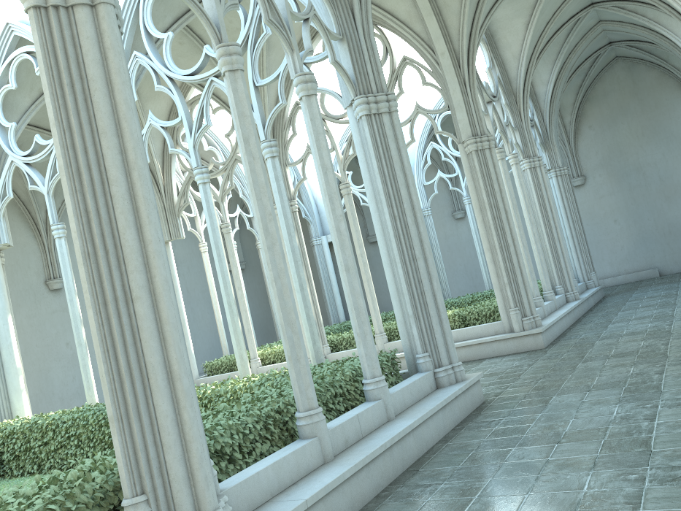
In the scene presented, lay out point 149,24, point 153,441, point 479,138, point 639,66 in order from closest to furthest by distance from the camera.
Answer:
1. point 153,441
2. point 149,24
3. point 479,138
4. point 639,66

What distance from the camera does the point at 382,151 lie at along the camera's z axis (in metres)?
8.03

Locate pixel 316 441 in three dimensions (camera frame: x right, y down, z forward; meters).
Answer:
(-0.20, 1.54, 5.38)

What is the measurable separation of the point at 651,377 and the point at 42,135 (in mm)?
15632

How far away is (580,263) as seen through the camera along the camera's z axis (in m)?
19.0

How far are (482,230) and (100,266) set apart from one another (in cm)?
936

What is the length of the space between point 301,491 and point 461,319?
892 centimetres

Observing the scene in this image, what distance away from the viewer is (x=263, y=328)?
86.0 feet

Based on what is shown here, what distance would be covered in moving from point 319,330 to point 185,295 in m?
9.97

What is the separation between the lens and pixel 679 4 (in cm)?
1414

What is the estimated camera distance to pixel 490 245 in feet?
40.1

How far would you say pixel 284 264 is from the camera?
5.58 metres

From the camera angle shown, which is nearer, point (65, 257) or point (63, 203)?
point (65, 257)

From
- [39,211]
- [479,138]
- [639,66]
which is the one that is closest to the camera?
[479,138]

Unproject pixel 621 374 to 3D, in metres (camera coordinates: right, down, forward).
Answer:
(3.42, 1.45, 7.86)

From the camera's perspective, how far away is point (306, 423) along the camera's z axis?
541 cm

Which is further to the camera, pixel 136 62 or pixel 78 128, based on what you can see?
pixel 136 62

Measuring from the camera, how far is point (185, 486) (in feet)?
12.7

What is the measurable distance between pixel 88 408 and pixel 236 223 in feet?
31.5

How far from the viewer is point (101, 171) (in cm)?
400

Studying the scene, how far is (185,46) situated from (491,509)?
1167cm

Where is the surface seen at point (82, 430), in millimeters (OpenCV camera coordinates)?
(-3813, 2579, 9610)

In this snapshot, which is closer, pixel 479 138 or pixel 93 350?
pixel 479 138
